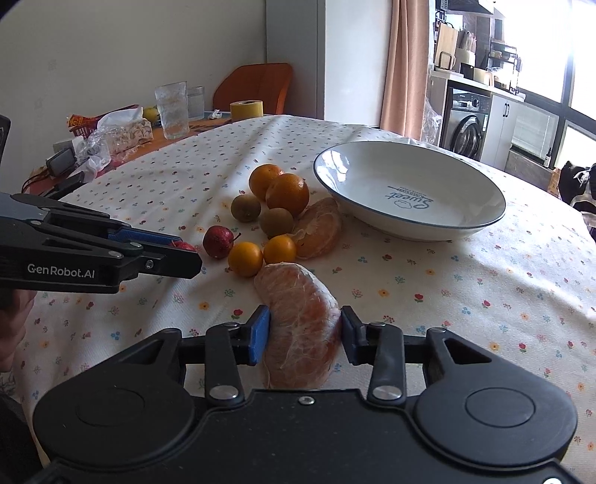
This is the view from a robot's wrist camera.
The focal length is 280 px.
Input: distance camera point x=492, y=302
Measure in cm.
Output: 17.6cm
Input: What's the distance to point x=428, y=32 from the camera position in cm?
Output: 93.2cm
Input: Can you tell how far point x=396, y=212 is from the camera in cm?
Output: 26.7cm
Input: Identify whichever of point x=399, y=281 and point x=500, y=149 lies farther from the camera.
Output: point x=500, y=149
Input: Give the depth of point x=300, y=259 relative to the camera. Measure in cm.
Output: 21.6cm
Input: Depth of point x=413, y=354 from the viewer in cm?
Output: 8.6cm
